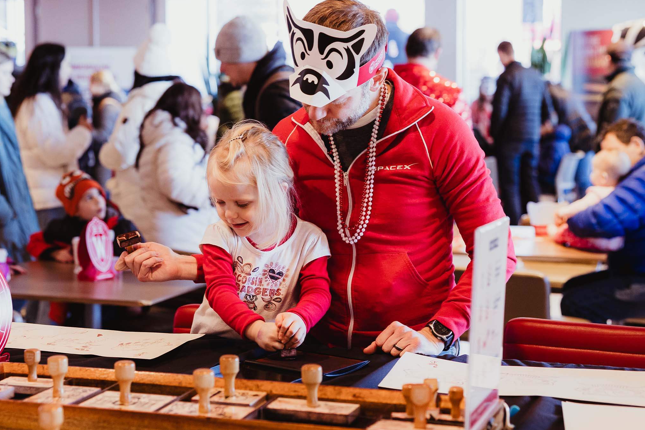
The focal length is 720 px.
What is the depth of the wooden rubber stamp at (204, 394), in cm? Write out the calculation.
Edge pixels: (203, 368), (203, 414)
True span: about 6.8 cm
Span in pixels = 414 - 368 = 46 px
Depth = focal length * true span / span in pixels = 720 * 6.8 / 46 = 106.4 cm
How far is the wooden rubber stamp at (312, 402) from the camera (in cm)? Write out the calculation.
Edge pixels: (266, 406), (360, 406)
True span: about 14.1 cm
Span in pixels = 360 - 266 = 94 px
Depth = focal length * true span / span in pixels = 720 * 14.1 / 94 = 108.0 cm
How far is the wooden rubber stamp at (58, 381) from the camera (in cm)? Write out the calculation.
Edge pixels: (25, 400), (100, 388)
True span: about 12.2 cm
Span in pixels = sqrt((100 - 25)^2 + (400 - 388)^2) = 76 px
Depth = focal length * true span / span in pixels = 720 * 12.2 / 76 = 115.6 cm
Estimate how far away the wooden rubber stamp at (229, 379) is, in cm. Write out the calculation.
Edge pixels: (209, 395), (266, 395)
True span: about 9.1 cm
Span in pixels = 266 - 209 = 57 px
Depth = focal length * true span / span in pixels = 720 * 9.1 / 57 = 114.9 cm
